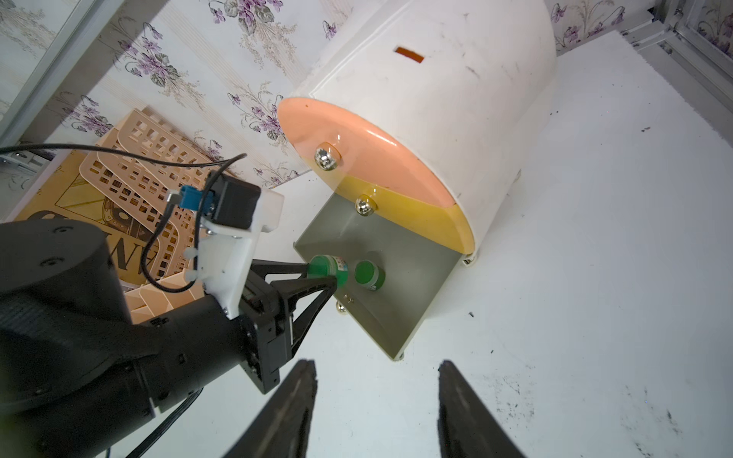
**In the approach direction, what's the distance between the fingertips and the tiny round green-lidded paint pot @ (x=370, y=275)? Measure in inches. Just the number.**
8.6

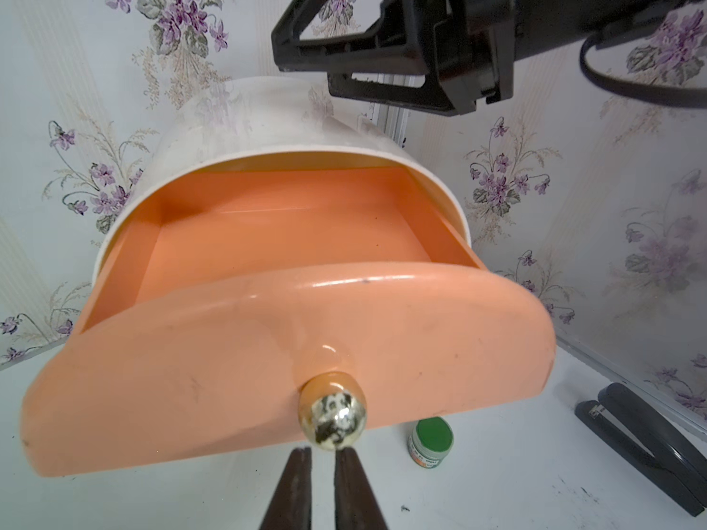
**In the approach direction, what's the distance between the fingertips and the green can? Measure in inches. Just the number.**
5.1

